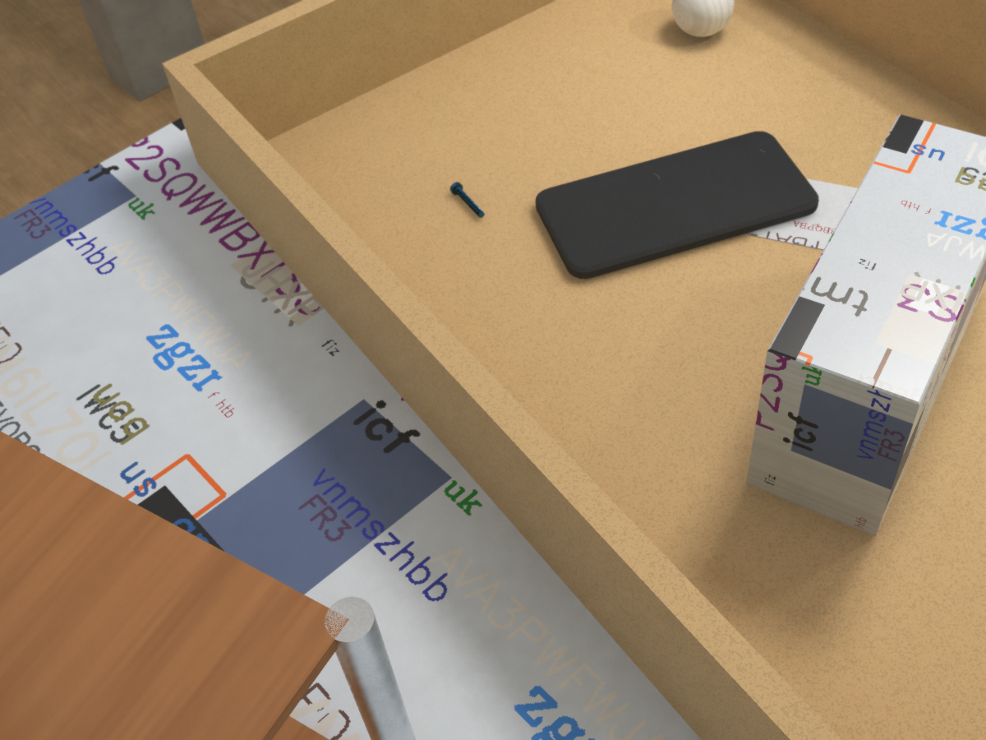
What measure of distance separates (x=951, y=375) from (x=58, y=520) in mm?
419

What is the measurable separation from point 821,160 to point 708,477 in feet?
0.78

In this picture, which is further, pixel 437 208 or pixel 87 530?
pixel 437 208

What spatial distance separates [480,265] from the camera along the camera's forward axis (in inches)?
25.56

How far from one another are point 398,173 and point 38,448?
10.26 inches

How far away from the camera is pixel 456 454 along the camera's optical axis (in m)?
0.56

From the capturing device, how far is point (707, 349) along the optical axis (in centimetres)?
59.8

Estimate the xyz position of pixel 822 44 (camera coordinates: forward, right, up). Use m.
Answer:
(0.752, 0.213, 0.210)

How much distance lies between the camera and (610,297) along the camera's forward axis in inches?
24.66

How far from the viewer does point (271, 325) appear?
0.64m

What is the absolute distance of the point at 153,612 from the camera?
36.0 cm

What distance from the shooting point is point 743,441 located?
0.56 metres

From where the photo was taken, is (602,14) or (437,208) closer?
(437,208)

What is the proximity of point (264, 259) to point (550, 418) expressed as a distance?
205mm

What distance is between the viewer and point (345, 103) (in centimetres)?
75.2

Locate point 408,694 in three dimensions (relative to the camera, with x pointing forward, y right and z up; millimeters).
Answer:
(494, -36, -138)

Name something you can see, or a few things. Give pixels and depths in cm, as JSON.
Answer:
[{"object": "box", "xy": [875, 328], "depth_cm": 47.2}, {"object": "phone", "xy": [674, 204], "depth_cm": 65.5}]

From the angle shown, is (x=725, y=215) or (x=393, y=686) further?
(x=725, y=215)
